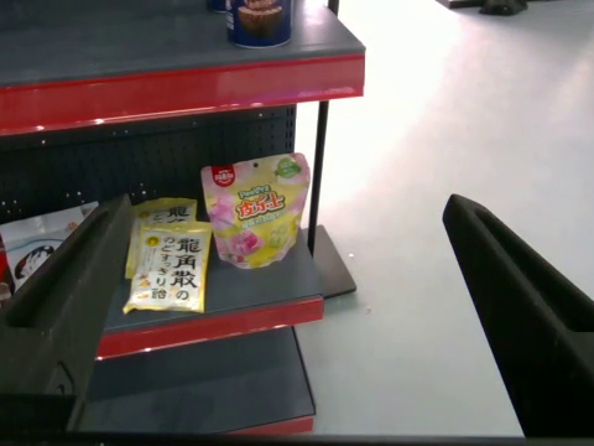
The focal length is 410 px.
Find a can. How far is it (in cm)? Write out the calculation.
Pixel: (251, 19)
Edge pixels: (228, 24), (291, 24)
Apparent size = 291 - 228 = 63 px
True size ≈ 6.1 cm
Depth = focal length * true size / apparent size = 410 * 6.1 / 63 = 39.7 cm
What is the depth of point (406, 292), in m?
1.417
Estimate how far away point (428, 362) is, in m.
1.252
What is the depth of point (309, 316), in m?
0.716
